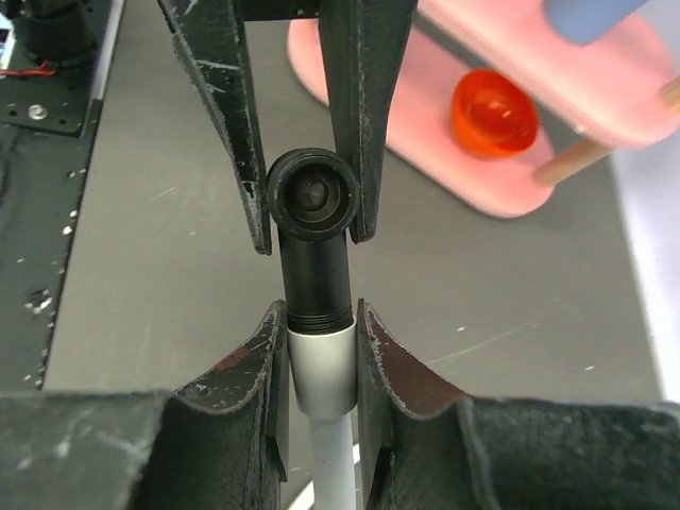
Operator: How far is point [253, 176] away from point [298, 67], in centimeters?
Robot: 42.8 centimeters or so.
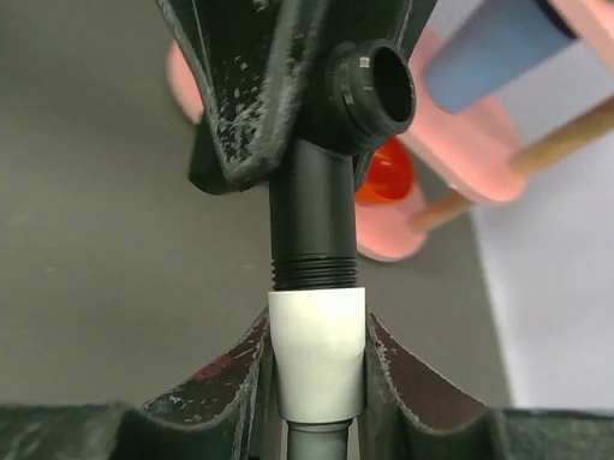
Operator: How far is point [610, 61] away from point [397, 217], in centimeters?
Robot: 33.3 centimeters or so.
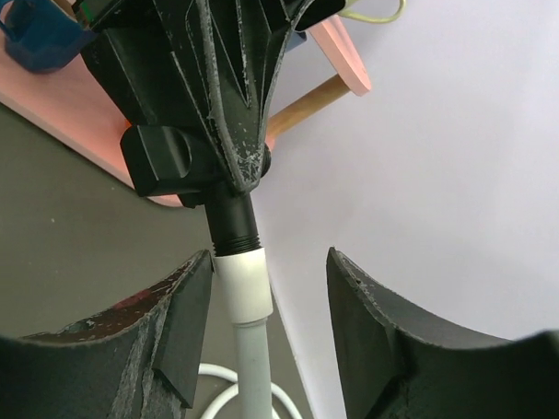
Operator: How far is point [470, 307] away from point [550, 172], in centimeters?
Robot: 24.7 centimeters or so.
